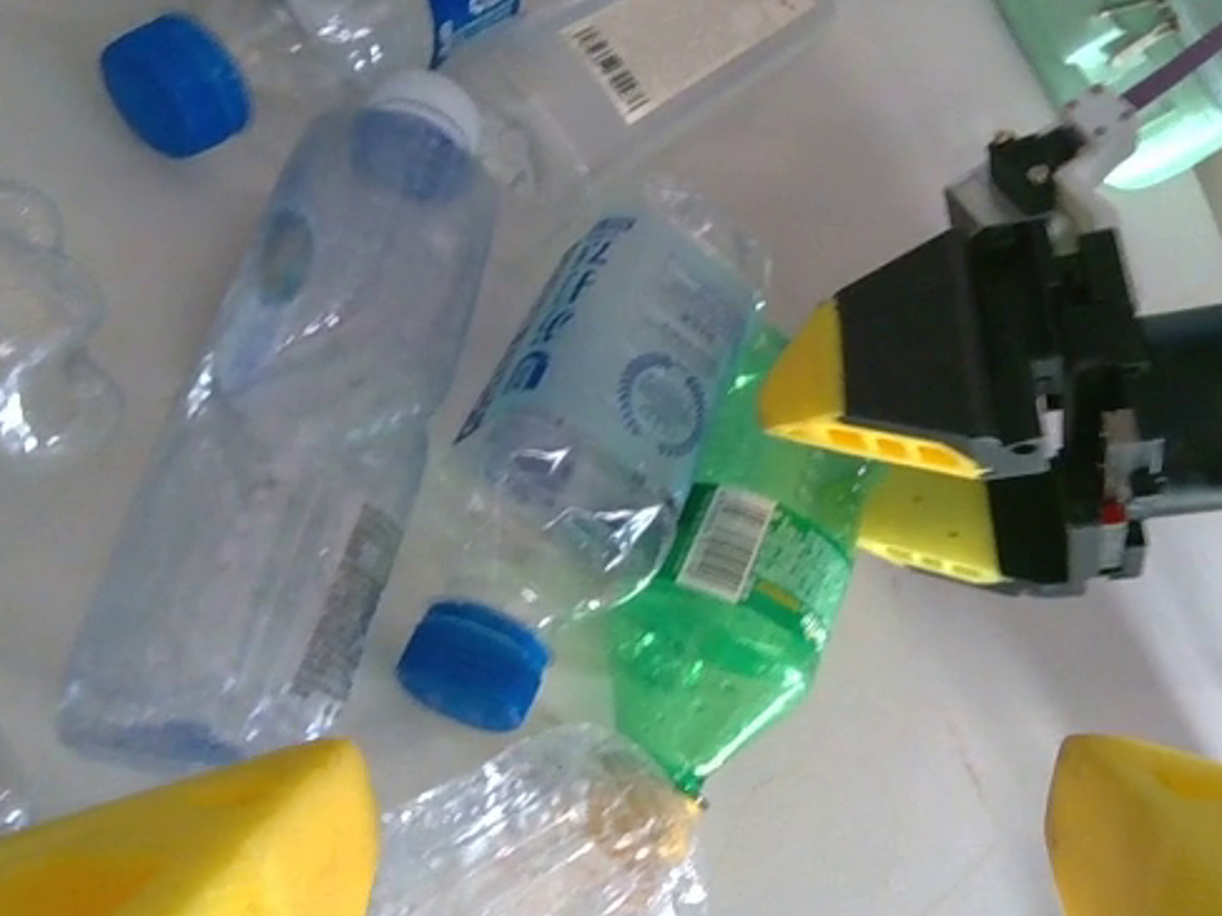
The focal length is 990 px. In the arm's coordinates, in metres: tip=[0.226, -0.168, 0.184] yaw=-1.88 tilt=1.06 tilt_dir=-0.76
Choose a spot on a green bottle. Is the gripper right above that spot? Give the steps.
Green bottle: at (731, 626)
Where the gripper would land: (242, 858)
Offset right in the picture ≈ 0.097 m
Offset up in the picture ≈ 0.056 m
Picture right, in the arm's axes = (cos(yaw), sin(yaw)) = (cos(-1.88), sin(-1.88)) = (-0.304, -0.953)
Picture up, in the arm's axes = (-sin(yaw), cos(yaw)) = (0.953, -0.304)
Move = offset right × picture right + offset up × picture up = 0.097 × (-0.304, -0.953) + 0.056 × (0.953, -0.304) = (0.024, -0.109) m
Target = tip + move = (0.226, -0.168) + (0.024, -0.109) = (0.250, -0.277) m
Length of the move = √(0.024² + (-0.109)²) = 0.112 m
Lined up (within 0.02 m)? 0.112 ≥ 0.02, so no
